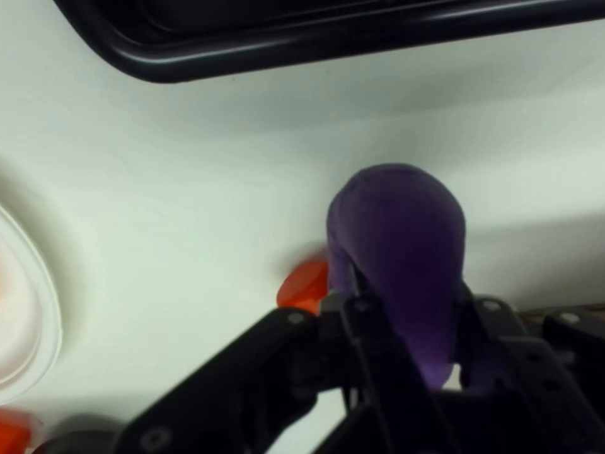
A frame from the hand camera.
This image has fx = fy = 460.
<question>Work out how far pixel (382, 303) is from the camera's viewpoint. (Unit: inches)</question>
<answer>around 5.1 in</answer>
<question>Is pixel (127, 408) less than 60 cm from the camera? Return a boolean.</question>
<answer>true</answer>
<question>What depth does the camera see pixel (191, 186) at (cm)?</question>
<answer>around 23.1 cm</answer>
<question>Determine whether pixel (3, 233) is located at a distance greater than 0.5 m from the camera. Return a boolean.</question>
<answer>false</answer>
